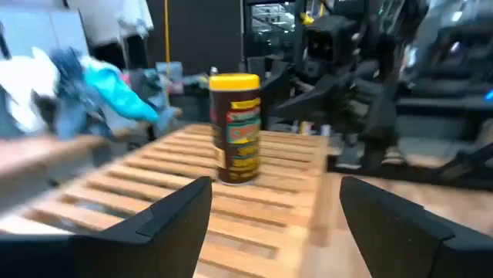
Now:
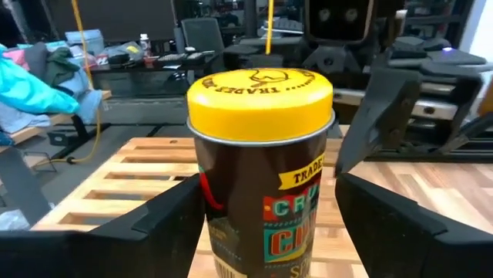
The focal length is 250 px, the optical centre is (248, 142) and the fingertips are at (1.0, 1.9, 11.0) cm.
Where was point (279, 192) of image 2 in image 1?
[231, 109]
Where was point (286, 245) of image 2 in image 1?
[236, 135]
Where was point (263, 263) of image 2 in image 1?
[228, 143]
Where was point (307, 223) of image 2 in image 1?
[248, 128]
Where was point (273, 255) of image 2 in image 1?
[231, 139]
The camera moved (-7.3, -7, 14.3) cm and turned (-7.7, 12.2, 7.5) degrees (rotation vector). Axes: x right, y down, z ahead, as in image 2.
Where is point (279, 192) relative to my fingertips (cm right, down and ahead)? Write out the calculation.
Same point in image 1: (231, 109)
Lens distortion: small
Without the rotation = (231, 109) rotated by (7.7, -12.2, -7.5) degrees = (168, 78)
Shift in y = 78 - 192 = -114 px
Pixels from centre = 78 - 142 = -64 px
Depth = (focal length × move down - pixels from centre × move ahead) / shift = (250 × (-7) - (-64) × 14.3) / (-114) = (-1750 - (-915.2)) / (-114) = -834.8 / (-114) = 7.3 cm
Right of the camera = (x - centre x) × depth / focal length = (279 - 248) × 7.3 / 250 = 0.9 cm
Down from the camera = (y - centre y) × depth / focal length = (192 - 142) × 7.3 / 250 = 1.5 cm
From the fingertips = (right, down, depth) - fingertips = (0.9, 1.5, 7.3) - (1.0, 1.9, 11.0) = (-0.1, -0.4, -3.7) cm
Is that point where the fingertips would close? maybe
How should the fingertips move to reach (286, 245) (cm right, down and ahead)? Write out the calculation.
Same point in image 1: (236, 135)
Lens distortion: small
Without the rotation = (236, 135) rotated by (7.7, -12.2, -7.5) degrees = (178, 106)
Shift in y = 106 - 245 = -139 px
Pixels from centre = 106 - 142 = -36 px
Depth = (focal length × move down - pixels from centre × move ahead) / shift = (250 × (-7) - (-36) × 14.3) / (-139) = (-1750 - (-514.8)) / (-139) = -1235.2 / (-139) = 8.9 cm
Right of the camera = (x - centre x) × depth / focal length = (286 - 248) × 8.9 / 250 = 1.4 cm
Down from the camera = (y - centre y) × depth / focal length = (245 - 142) × 8.9 / 250 = 3.7 cm
From the fingertips = (right, down, depth) - fingertips = (1.4, 3.7, 8.9) - (1.0, 1.9, 11.0) = (0.4, 1.8, -2.1) cm
Is that point where the fingertips would close? maybe
